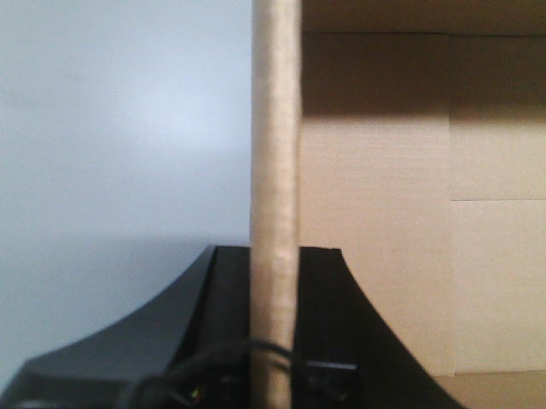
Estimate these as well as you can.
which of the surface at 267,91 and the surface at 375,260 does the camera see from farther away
The surface at 375,260.
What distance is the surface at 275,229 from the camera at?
8.2 centimetres.
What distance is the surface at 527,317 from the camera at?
32.1 centimetres.
